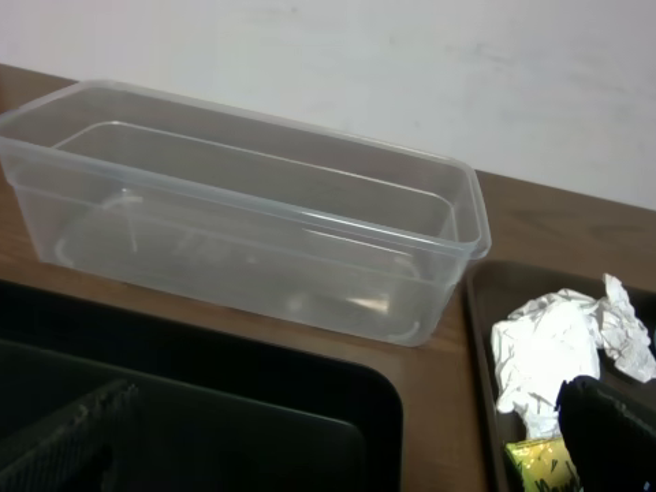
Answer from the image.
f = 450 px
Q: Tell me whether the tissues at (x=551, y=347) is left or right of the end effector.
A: That's right.
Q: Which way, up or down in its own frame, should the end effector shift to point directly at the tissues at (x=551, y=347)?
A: It's down in the gripper's frame.
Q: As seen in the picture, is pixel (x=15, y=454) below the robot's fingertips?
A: Yes.
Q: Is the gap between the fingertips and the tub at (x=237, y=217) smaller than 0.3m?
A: yes
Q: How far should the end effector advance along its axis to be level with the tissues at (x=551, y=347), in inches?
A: Roughly 6.5in ahead of the tips.
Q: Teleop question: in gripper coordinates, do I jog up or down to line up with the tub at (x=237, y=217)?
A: The gripper should go down.
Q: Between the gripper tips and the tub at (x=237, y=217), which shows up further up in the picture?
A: In the picture, the tub at (x=237, y=217) appears further up.
